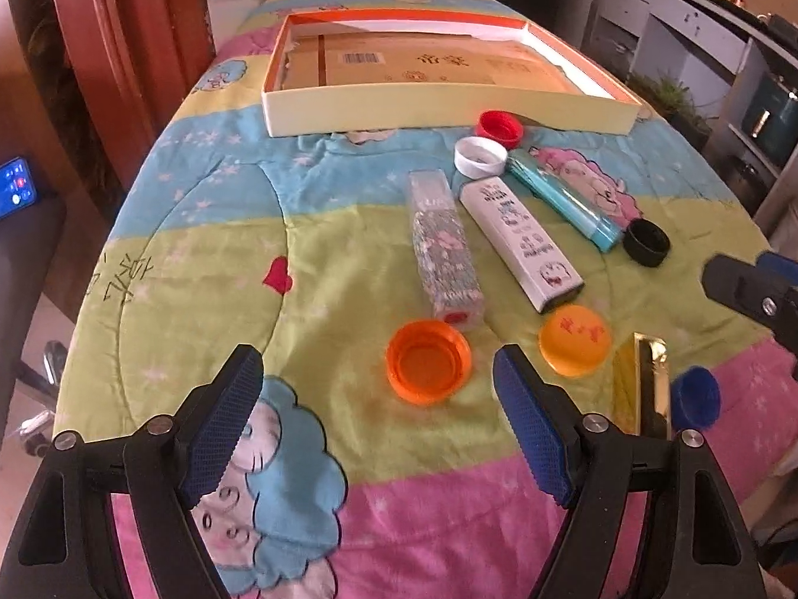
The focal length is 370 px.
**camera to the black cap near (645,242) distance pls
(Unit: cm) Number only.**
16.9

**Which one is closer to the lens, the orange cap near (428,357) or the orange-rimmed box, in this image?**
orange cap

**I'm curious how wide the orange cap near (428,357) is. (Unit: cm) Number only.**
3.1

